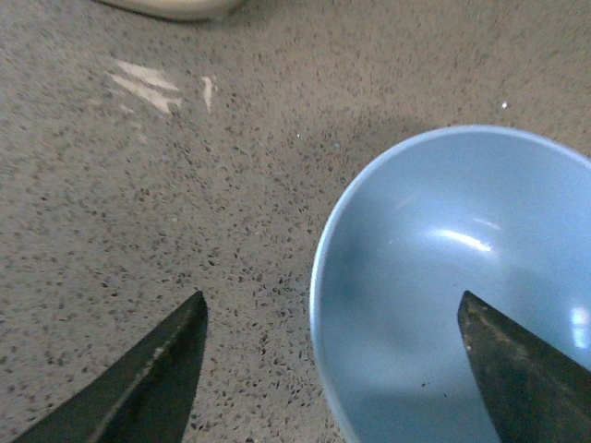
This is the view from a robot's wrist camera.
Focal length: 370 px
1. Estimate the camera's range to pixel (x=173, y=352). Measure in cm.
7.7 centimeters
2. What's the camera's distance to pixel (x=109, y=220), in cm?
16.4 centimeters
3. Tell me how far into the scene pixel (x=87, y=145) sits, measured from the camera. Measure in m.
0.175 meters
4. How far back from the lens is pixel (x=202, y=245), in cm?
16.5 centimeters
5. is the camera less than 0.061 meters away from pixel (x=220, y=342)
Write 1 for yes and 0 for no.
0
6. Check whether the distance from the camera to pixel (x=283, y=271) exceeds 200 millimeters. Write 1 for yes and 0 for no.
0
